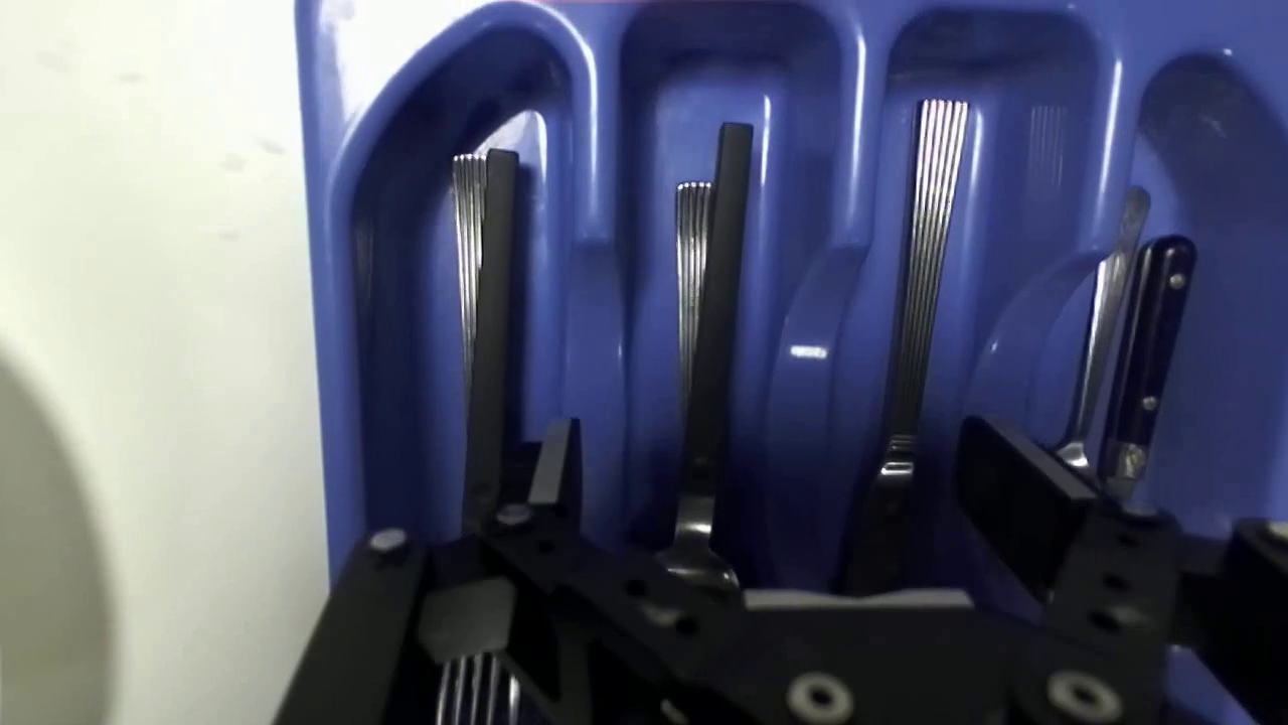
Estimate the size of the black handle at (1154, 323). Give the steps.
Physical span ≈ 7.9 cm
Endpoints: (1123, 477), (1172, 236)
Apparent span = √((1172 − 1123)² + (477 − 236)²) = 246 px
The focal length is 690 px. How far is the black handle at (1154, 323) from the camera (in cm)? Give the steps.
Distance from the camera = focal length × physical span / apparent span = 690 × 7.9 / 246 = 22.2 cm
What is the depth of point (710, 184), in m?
0.21
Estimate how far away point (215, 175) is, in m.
0.21
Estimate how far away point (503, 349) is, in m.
0.21
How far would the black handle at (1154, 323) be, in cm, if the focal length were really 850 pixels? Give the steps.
Distance from the camera = focal length × physical span / apparent span = 850 × 7.9 / 246 = 27.3 cm
